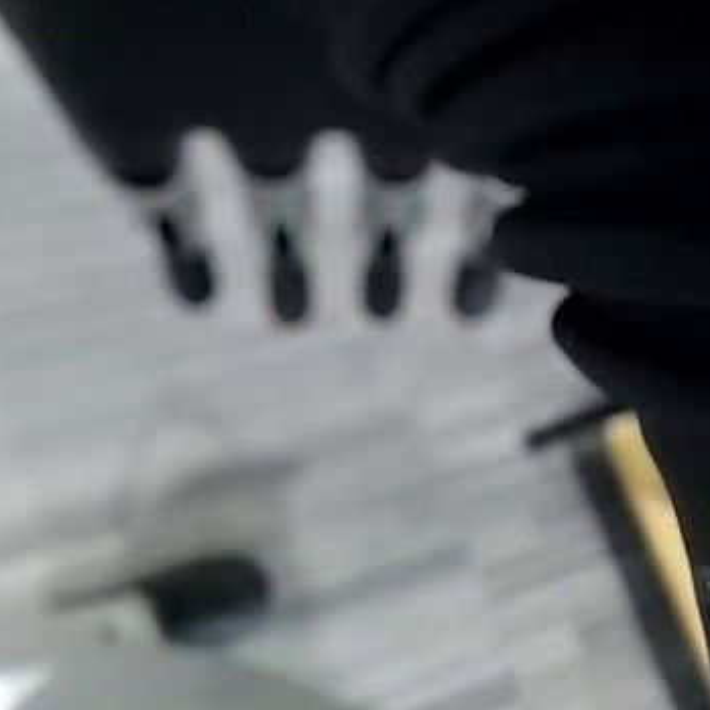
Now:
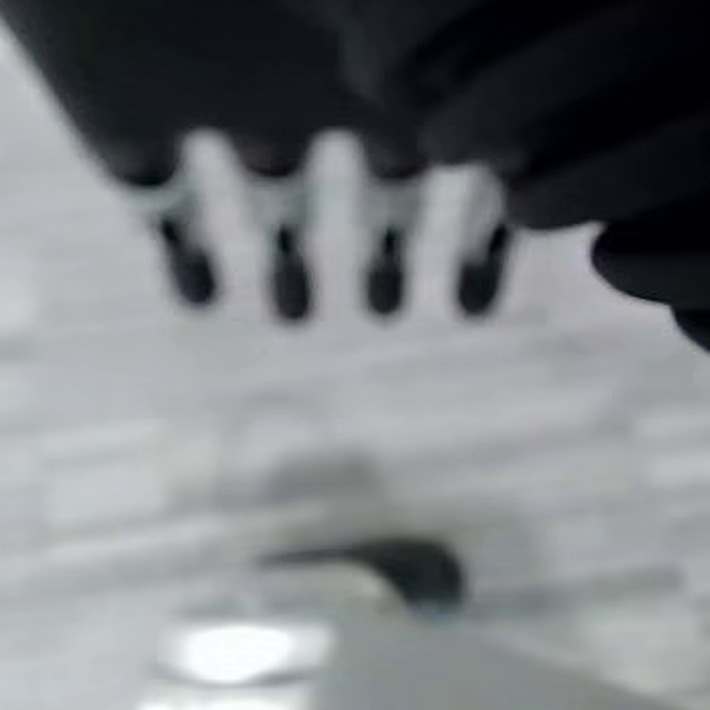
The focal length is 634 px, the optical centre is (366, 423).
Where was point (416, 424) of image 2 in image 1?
[209, 441]
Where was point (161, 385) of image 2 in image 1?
out of view
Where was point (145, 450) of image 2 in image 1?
out of view
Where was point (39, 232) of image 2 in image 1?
out of view
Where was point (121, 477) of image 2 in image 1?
out of view
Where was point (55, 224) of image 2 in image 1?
out of view
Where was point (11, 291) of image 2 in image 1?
out of view
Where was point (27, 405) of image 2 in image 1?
out of view
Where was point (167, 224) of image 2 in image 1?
on the gripper
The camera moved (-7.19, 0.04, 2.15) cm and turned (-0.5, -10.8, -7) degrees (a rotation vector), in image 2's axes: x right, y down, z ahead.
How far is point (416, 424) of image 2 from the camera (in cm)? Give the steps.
In image 1: (209, 441)
Lens distortion: small
Without the rotation = (209, 441) rotated by (0.5, 10.8, 7) degrees = (331, 423)
Shift in x = 331 - 416 = -85 px
Pixels from centre = 331 - 366 = -35 px
Depth = (focal length * move right - pixels from centre * move ahead) / shift = (634 * (-7.19) - (-35) * 2.15) / (-85) = (-4558.46 - (-75.25)) / (-85) = -4483.21 / (-85) = 52.7 cm
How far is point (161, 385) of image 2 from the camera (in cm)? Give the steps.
In image 1: out of view, so can't triangulate
Depth: about 52.3 cm
